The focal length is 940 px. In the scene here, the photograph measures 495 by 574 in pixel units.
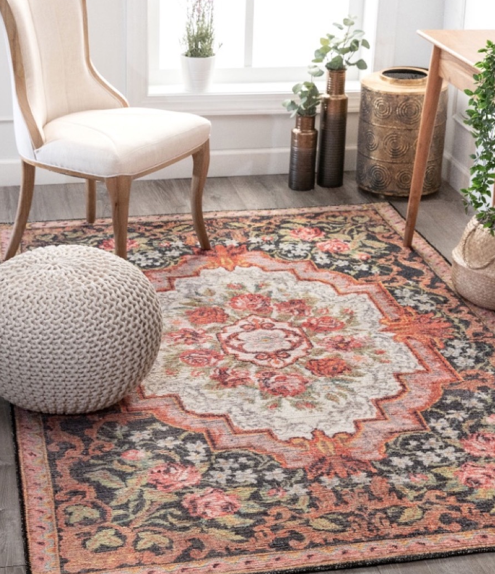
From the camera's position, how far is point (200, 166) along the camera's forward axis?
3.33 metres

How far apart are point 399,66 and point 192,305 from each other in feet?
5.75

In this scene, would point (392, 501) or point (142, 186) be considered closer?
point (392, 501)

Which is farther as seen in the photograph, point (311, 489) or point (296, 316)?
point (296, 316)

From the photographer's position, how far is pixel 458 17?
3970 millimetres

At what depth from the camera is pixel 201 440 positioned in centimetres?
236

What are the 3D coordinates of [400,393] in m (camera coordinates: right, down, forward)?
(0.42, 0.29, 2.58)

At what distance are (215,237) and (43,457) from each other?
57.8 inches

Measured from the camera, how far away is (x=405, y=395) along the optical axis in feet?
8.42

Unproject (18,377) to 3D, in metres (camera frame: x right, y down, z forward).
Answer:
(-0.56, 0.22, 2.29)

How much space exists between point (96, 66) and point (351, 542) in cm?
255

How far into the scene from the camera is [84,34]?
336 centimetres

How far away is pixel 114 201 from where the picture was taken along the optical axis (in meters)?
3.00

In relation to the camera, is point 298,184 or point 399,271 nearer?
point 399,271

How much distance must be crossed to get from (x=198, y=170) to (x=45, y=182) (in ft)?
3.29

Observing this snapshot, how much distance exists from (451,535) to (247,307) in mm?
1156

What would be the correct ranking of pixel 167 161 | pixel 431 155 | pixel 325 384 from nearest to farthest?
pixel 325 384 < pixel 167 161 < pixel 431 155

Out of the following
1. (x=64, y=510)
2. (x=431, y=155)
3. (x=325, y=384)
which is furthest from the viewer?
(x=431, y=155)

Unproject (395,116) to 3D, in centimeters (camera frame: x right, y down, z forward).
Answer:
(59, -69, 377)

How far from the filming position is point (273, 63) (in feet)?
14.0

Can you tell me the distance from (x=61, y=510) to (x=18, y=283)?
57cm

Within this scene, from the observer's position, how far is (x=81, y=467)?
224cm

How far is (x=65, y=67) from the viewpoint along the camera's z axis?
3304 millimetres
